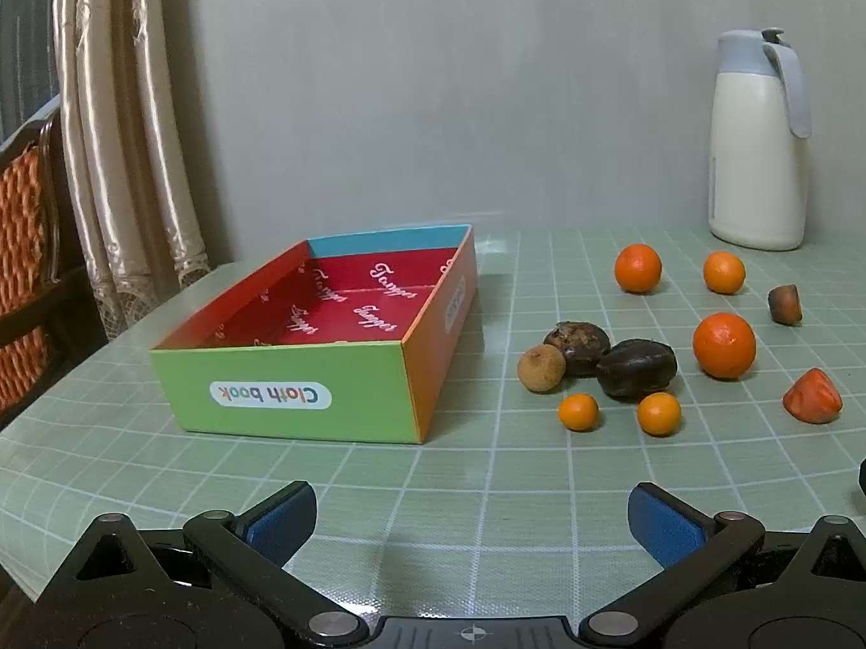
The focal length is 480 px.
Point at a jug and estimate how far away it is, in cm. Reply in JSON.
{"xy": [759, 107], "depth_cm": 38.6}
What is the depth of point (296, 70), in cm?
55.6
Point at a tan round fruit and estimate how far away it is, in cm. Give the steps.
Pixel: (543, 366)
Edges: (524, 385), (559, 350)
Span in pixels = √((559 − 524)² + (385 − 350)²) = 49 px
Actual span ≈ 2.7 cm
Depth = focal length × actual span / span in pixels = 480 × 2.7 / 49 = 26.4 cm
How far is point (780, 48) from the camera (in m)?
0.328
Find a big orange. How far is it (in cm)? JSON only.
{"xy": [724, 337], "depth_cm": 24.1}
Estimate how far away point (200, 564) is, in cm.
7.9
